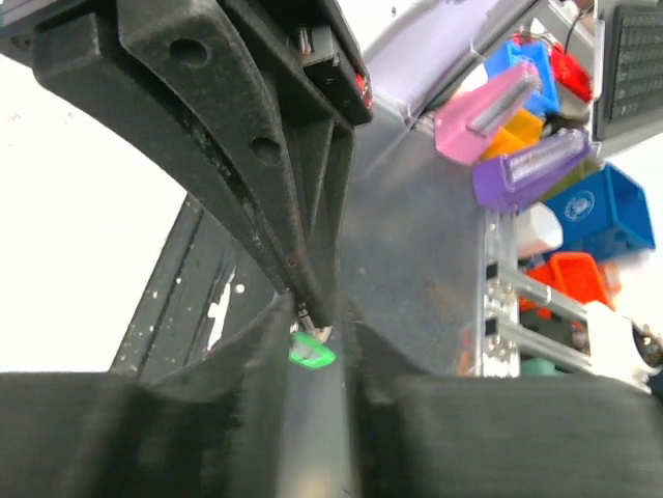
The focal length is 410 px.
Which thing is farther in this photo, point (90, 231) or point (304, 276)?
point (90, 231)

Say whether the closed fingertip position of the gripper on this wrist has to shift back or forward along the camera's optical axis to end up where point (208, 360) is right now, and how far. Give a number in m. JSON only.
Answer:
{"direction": "back", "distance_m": 0.060}

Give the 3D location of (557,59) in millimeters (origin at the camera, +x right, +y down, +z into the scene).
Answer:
(622, -540, 1116)

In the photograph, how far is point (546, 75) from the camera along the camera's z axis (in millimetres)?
946

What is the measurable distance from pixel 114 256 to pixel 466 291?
1.822ft

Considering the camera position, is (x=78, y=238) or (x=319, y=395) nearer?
(x=78, y=238)

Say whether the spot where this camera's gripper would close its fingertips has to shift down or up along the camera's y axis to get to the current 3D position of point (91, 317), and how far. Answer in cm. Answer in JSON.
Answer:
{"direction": "down", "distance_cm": 4.9}

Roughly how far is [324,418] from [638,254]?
7.263 feet

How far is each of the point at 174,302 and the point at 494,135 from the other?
2.138ft

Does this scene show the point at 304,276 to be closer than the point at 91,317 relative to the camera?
Yes

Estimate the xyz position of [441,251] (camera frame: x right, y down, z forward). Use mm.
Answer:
(192, -4, 723)

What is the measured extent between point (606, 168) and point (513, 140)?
1.591 metres

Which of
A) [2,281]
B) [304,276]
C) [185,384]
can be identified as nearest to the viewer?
[185,384]

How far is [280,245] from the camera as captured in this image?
5.28 inches

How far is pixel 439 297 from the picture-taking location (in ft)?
2.244

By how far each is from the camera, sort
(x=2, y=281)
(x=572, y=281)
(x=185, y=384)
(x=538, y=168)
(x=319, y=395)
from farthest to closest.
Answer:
(x=572, y=281) → (x=538, y=168) → (x=319, y=395) → (x=2, y=281) → (x=185, y=384)

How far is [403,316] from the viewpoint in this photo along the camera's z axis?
631mm

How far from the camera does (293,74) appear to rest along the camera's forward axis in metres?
0.113

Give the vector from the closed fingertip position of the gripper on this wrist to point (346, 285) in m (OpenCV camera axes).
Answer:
(0.024, 0.028, 0.451)

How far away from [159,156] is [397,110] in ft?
2.430

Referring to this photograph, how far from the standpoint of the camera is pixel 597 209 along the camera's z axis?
77.45 inches

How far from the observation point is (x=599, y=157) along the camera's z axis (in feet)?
1.605

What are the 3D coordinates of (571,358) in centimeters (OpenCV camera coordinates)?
(44.5, 19.6, 75.4)

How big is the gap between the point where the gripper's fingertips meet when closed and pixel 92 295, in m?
0.386

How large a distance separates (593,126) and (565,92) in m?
0.887

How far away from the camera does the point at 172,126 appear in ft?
0.341

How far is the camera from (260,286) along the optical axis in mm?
531
